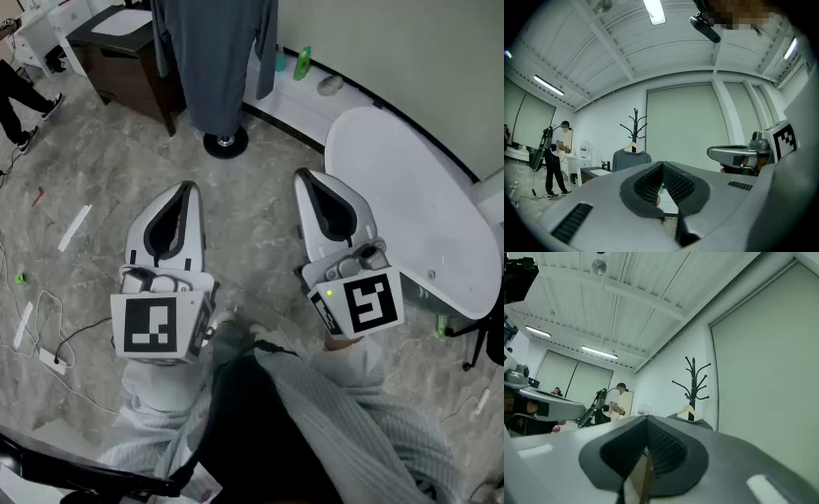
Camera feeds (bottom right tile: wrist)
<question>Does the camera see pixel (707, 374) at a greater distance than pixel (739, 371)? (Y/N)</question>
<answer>Y</answer>
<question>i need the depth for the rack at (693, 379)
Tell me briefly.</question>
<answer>1.03 meters, roughly.</answer>
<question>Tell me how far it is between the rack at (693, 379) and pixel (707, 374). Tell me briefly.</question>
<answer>Around 0.39 meters.</answer>
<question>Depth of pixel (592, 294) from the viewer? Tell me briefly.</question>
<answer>Looks like 1.43 meters.</answer>
